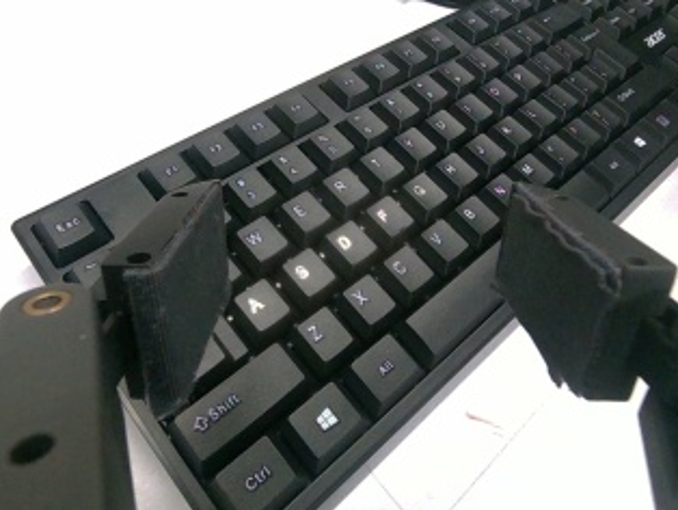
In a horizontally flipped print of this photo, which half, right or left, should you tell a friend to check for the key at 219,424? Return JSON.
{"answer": "right"}
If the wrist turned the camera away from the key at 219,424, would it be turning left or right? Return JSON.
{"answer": "right"}
